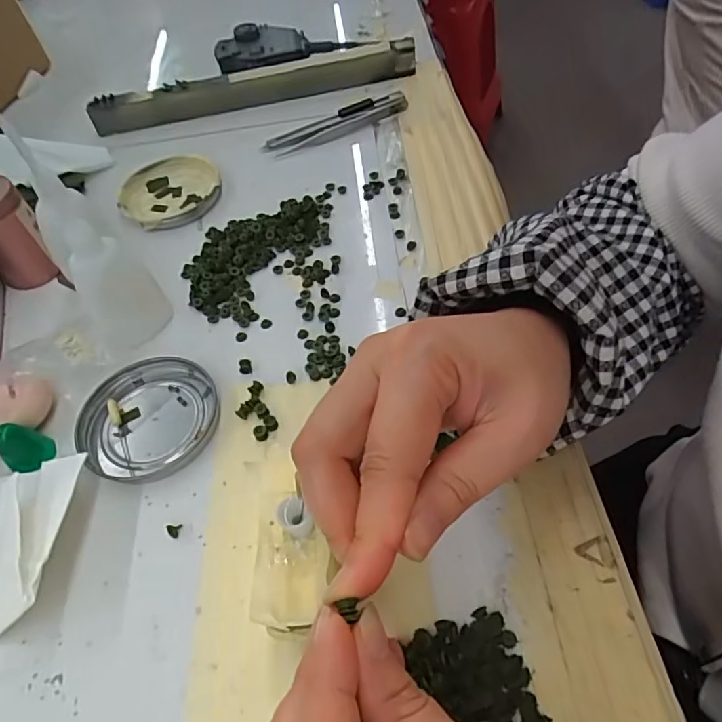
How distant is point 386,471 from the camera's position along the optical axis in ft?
0.52

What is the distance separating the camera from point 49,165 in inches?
18.39

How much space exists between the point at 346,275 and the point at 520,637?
9.61 inches

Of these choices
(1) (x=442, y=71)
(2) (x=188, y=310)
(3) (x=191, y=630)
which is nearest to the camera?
(3) (x=191, y=630)

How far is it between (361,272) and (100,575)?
0.24 m

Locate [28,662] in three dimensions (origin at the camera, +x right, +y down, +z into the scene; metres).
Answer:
(-0.151, 0.138, 0.244)

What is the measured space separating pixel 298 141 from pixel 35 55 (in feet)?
1.14

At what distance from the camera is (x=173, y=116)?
1.691 ft

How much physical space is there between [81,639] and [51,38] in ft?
2.41

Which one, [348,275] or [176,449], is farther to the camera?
[348,275]

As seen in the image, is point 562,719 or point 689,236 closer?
point 562,719

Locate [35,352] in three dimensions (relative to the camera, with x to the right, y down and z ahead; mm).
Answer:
(-198, -5, 338)

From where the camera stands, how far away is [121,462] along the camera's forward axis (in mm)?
303

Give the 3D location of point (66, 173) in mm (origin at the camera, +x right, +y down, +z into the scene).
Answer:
(-241, -152, 461)

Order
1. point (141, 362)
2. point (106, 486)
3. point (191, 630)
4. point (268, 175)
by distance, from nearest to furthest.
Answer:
point (191, 630) < point (106, 486) < point (141, 362) < point (268, 175)

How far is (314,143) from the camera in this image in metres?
0.47

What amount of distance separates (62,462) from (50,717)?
0.384ft

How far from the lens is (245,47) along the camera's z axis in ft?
1.75

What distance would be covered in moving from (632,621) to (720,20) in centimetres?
91.3

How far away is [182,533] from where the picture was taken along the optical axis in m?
0.27

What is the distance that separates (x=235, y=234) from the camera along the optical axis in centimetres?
40.3

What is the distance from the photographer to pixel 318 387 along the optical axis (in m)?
0.32

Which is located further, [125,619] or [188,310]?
[188,310]
